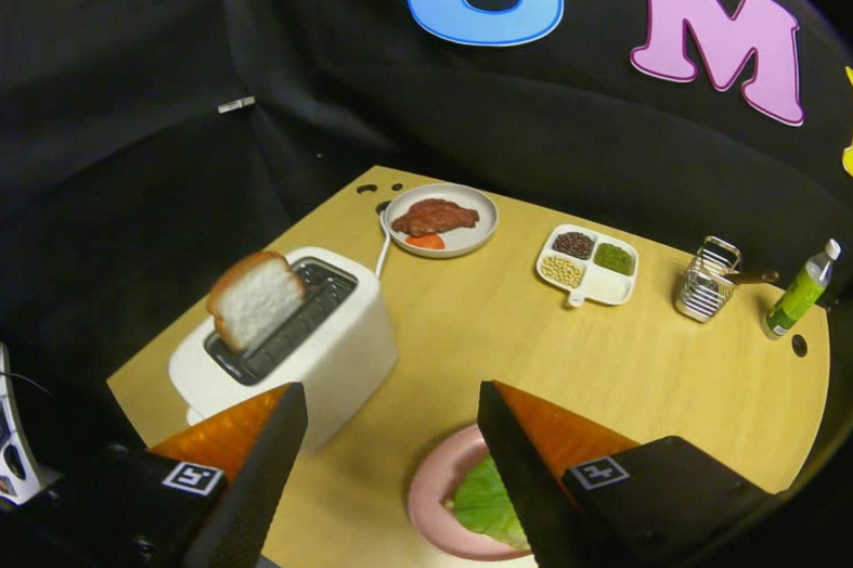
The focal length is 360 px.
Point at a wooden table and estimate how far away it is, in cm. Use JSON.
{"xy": [668, 360], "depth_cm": 36.0}
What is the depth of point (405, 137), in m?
0.781
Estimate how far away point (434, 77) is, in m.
0.623
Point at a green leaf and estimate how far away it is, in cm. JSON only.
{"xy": [487, 507], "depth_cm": 25.6}
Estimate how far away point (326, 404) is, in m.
0.312
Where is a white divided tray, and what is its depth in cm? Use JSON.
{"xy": [590, 266], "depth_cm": 50.1}
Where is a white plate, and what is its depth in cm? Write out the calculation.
Pixel: (475, 237)
Edge pixels: (380, 221), (496, 221)
Size in pixels = 496 - 380 = 116 px
Real size ≈ 21.4 cm
Depth = focal length * real size / size in pixels = 360 * 21.4 / 116 = 66.4 cm
